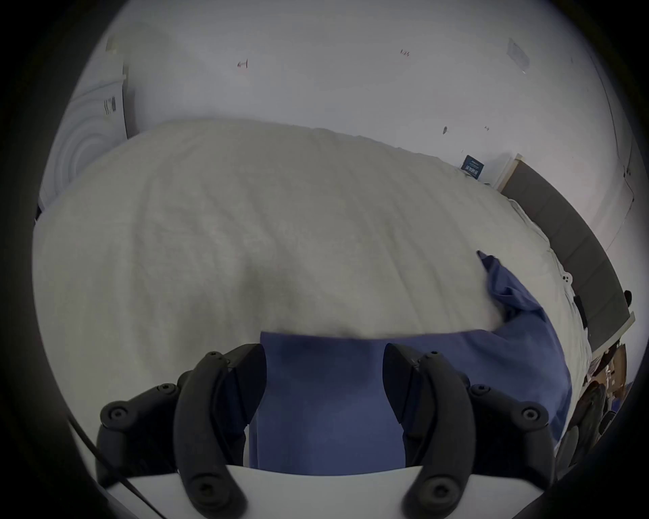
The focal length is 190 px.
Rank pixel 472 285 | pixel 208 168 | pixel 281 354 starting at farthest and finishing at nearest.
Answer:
pixel 208 168, pixel 472 285, pixel 281 354

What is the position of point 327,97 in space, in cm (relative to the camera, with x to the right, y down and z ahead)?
(1.0, -67.9, 61.5)

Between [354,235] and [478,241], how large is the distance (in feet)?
0.967

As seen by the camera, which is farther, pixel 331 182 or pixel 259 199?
pixel 331 182

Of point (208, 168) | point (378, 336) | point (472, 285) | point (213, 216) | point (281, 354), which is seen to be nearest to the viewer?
point (281, 354)

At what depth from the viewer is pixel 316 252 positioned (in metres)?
0.194

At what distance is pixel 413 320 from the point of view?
0.544 feet

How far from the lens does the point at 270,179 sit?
27.1 centimetres

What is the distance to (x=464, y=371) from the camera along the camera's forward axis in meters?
0.138

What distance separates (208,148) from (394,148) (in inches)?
26.18

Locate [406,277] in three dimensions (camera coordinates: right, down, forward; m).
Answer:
(0.090, 0.019, 0.199)

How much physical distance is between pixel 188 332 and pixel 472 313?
297mm

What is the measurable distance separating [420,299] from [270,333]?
150mm

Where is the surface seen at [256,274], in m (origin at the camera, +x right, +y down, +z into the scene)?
(-0.060, 0.012, 0.162)

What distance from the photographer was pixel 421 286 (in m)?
0.196

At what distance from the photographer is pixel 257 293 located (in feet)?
0.496

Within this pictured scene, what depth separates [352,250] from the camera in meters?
0.207

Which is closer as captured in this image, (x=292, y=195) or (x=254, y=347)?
(x=254, y=347)

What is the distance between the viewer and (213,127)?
45.9 centimetres

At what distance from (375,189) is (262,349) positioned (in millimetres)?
310

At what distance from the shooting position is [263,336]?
0.129 meters

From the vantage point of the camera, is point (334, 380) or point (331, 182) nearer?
point (334, 380)

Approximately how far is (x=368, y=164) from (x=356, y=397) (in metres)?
0.457
